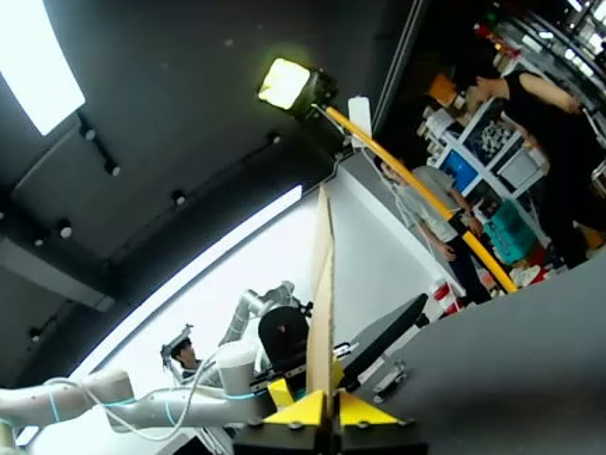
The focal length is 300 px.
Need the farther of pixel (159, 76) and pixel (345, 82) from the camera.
It would be pixel (345, 82).
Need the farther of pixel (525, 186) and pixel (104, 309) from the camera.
It would be pixel (104, 309).
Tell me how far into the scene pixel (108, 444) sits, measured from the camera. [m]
About 2.41 metres from the camera.
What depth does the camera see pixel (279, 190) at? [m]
3.91 metres.
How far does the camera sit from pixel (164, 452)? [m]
Looks like 2.46 metres.
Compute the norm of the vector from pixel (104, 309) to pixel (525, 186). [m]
About 4.85 metres apart.
